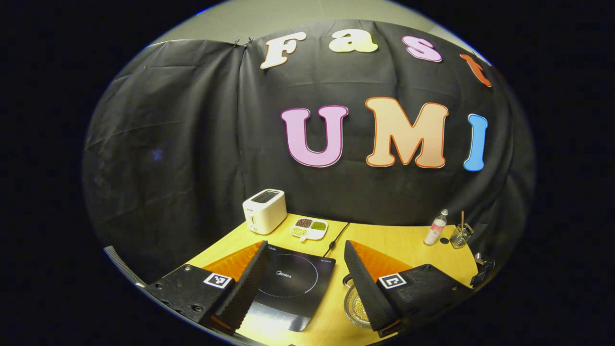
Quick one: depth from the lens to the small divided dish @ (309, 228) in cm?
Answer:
around 64.5 cm
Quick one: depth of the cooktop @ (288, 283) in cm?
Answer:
around 32.4 cm
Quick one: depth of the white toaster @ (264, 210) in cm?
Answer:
around 58.3 cm
